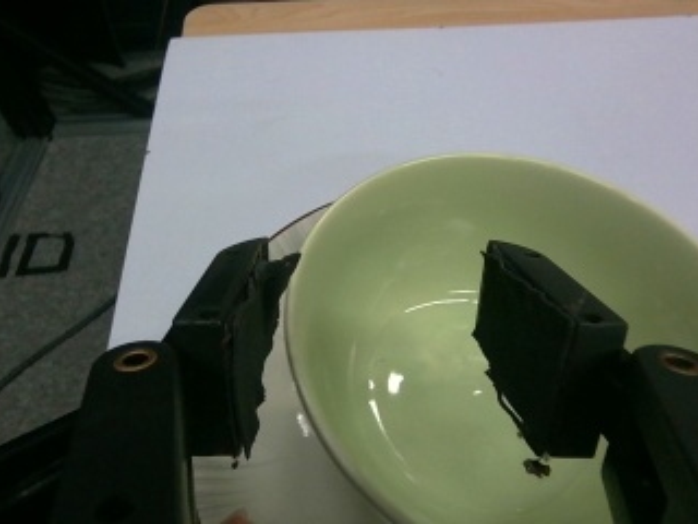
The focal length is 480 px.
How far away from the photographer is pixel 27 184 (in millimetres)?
1097

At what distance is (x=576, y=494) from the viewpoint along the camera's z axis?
154mm

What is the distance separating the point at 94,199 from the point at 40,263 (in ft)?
0.629

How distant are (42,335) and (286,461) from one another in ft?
2.928

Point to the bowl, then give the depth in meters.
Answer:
[526, 217], 0.163 meters

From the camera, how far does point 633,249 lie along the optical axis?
15.3 cm

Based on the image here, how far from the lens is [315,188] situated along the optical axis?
24.9cm

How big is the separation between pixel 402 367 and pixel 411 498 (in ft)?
0.152

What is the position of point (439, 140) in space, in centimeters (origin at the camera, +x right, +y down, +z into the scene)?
(5.2, -7.0, 27.6)

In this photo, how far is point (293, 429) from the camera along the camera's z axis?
168mm

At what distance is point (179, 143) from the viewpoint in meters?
0.269

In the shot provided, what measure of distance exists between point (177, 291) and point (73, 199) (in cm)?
104.1

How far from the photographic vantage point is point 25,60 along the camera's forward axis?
110.7 centimetres

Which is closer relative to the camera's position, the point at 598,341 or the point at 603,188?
the point at 598,341

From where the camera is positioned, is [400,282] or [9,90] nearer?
[400,282]

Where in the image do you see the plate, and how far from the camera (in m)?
(293,472), 0.160 m

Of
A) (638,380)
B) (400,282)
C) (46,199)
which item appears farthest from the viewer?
(46,199)

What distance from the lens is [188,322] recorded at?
72mm

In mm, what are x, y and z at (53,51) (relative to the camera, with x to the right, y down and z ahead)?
(-690, -491, 1075)
